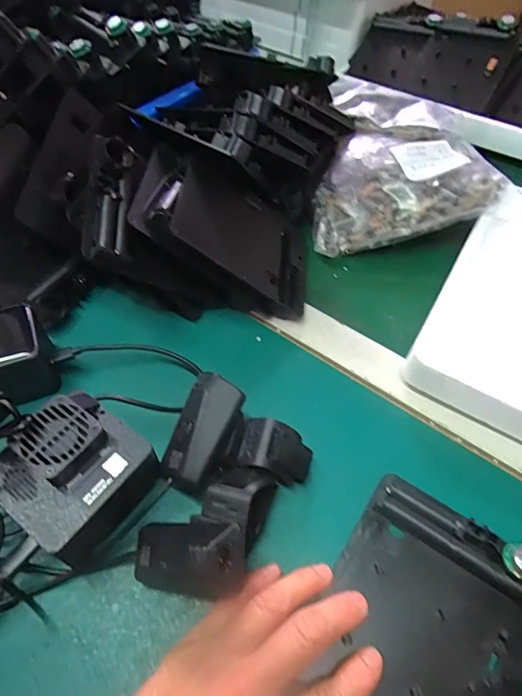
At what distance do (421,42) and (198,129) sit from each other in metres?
0.421

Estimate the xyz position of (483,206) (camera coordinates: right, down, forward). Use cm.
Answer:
(21.9, -14.0, 42.8)

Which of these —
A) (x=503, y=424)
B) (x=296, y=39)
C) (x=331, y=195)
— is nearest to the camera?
(x=503, y=424)

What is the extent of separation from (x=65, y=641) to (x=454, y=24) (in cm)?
79.4

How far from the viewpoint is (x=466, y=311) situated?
35.5 cm

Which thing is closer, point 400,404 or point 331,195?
point 400,404

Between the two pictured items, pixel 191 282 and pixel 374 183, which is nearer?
pixel 191 282

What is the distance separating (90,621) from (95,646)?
0.041ft

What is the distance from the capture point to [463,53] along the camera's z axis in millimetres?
580

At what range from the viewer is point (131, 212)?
12.47 inches

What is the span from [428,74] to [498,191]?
0.271 m

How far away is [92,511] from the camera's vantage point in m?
0.238

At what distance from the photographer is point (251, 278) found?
34.8 cm

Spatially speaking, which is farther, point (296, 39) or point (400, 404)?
point (296, 39)

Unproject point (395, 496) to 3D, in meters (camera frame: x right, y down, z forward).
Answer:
(0.086, 0.095, 0.278)

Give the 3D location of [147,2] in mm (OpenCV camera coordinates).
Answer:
(-145, -443, 556)

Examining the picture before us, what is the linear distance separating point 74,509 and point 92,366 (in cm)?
12.8

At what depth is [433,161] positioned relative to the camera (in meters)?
0.445

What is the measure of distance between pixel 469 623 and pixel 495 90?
2.017 ft

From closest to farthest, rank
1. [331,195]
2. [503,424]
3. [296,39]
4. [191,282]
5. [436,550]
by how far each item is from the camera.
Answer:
1. [436,550]
2. [503,424]
3. [191,282]
4. [331,195]
5. [296,39]

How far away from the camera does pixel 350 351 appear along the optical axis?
1.183 feet

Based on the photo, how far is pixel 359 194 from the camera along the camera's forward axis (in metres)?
0.435

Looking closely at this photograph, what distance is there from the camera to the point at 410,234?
431mm
